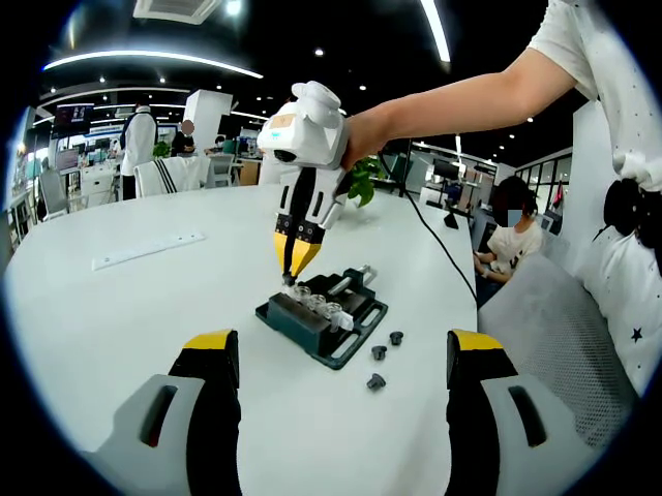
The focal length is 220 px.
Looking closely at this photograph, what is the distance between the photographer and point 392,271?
18.79 inches

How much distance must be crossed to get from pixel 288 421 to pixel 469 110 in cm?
38.1

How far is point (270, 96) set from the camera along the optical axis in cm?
438.1

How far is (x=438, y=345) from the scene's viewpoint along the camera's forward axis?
26.5 centimetres

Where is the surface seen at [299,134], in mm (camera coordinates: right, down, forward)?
(-31, -89, 166)

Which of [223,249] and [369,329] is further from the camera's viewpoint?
[223,249]

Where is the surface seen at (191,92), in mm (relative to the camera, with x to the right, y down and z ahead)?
(-3446, -3521, 3403)

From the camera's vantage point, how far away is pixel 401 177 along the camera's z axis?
1.909m

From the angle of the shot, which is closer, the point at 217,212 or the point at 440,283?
the point at 440,283

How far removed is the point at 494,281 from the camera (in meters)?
0.880

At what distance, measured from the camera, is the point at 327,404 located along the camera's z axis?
0.169m

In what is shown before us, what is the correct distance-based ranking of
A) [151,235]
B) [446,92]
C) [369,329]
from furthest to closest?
[151,235] → [369,329] → [446,92]

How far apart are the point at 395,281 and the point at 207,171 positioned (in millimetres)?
1112

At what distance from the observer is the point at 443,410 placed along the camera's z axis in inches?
6.36

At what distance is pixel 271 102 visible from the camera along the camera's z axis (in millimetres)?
4785

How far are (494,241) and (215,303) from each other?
53.09 inches

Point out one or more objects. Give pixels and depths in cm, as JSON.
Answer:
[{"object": "small dark stopper", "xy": [288, 277], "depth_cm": 25.5}]

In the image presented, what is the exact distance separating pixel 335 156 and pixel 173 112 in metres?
6.984
